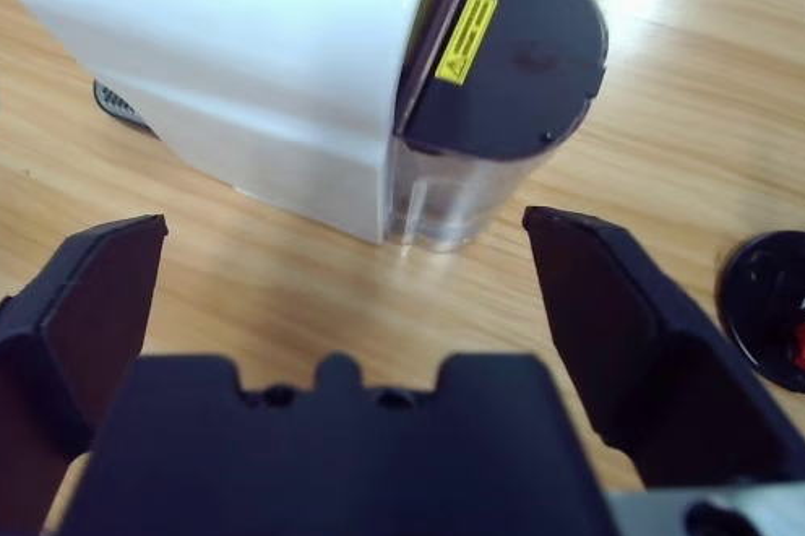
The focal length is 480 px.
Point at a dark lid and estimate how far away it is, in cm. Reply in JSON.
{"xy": [515, 98], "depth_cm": 19.9}
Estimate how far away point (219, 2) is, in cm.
18.2
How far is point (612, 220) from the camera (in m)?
0.354
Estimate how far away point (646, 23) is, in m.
0.395
